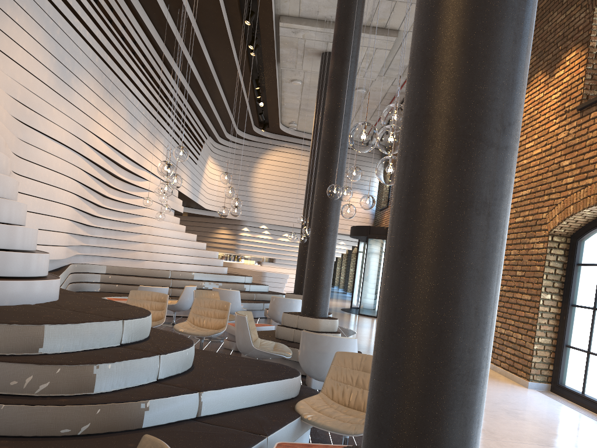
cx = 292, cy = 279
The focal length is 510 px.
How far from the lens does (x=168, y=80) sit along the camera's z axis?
11293 millimetres

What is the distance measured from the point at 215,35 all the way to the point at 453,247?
10.3 m

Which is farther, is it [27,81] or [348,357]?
[27,81]

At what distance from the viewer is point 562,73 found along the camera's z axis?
24.2 ft

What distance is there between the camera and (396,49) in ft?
35.8

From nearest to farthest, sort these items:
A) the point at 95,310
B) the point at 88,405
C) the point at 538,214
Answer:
the point at 88,405, the point at 95,310, the point at 538,214

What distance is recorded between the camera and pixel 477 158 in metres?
1.51

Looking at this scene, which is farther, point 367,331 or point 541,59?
point 367,331

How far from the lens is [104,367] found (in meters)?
2.86

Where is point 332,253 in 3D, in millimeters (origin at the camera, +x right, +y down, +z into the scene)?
(532, -353, 6928)

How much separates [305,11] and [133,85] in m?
3.59

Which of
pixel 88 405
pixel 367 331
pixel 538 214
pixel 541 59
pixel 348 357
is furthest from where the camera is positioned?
pixel 367 331

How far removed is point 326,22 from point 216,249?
37.0 ft

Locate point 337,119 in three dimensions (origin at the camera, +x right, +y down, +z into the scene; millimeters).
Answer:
(600, -2115, 6810)

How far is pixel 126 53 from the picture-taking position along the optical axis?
8.51m

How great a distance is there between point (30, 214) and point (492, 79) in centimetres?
550

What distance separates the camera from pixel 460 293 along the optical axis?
1525 millimetres

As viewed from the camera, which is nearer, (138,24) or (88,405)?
(88,405)

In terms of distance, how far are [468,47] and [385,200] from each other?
19.5 m

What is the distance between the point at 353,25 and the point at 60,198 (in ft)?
14.4

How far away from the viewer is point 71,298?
4081mm

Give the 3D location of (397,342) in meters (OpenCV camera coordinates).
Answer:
(0.33, 0.19, 1.60)

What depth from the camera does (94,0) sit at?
7125 mm
